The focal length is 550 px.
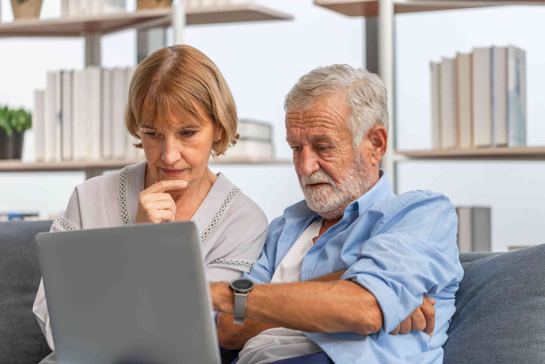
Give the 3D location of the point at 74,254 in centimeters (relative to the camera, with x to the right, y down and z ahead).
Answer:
(-33, 12, 91)

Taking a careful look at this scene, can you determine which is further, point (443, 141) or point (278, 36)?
point (278, 36)

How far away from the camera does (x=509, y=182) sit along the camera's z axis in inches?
95.6

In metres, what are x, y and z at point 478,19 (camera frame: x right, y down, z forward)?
(0.92, -0.73, 2.45)

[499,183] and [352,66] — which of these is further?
[499,183]

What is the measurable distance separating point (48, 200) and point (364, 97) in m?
2.31

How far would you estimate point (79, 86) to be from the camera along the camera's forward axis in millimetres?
2461

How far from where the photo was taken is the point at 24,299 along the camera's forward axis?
5.17 feet

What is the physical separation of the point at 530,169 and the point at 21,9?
8.07ft

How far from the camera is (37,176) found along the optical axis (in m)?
3.10

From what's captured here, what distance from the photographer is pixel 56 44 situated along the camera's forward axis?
312cm

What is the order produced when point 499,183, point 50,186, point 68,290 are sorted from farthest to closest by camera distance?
point 50,186 → point 499,183 → point 68,290

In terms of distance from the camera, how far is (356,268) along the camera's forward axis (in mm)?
1071

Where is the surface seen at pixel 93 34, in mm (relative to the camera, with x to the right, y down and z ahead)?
(-897, -735, 2730)

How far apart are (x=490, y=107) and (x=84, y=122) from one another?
1720 millimetres

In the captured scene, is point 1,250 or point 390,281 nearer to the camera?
point 390,281

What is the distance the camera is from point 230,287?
102 cm

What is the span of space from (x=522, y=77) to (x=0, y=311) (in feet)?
6.23

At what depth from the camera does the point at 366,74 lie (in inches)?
55.0

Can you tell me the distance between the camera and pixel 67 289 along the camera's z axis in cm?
95

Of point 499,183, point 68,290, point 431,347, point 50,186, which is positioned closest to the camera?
point 68,290

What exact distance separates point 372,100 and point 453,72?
0.86m

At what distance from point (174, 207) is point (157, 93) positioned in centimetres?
28
